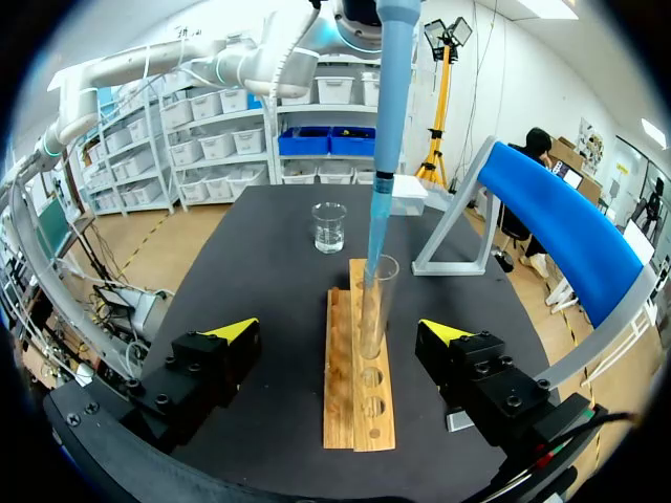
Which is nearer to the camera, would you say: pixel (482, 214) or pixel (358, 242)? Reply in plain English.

Of the two, pixel (482, 214) and pixel (358, 242), the one nearest the camera is pixel (358, 242).

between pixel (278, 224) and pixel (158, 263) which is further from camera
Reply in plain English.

Given pixel (278, 224) and pixel (158, 263), the farther one from the lens is pixel (158, 263).

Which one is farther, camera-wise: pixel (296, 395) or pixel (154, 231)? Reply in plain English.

Checking pixel (296, 395) against pixel (154, 231), the farther from the camera turns out to be pixel (154, 231).

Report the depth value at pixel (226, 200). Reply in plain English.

The depth of pixel (226, 200) is 2.0 meters.

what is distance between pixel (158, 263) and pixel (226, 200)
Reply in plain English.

A straight line from pixel (158, 263) to pixel (226, 200) would be 0.9 meters long.

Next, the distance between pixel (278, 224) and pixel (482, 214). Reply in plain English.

The actual distance between pixel (278, 224) and pixel (482, 214) is close to 2.4 meters.

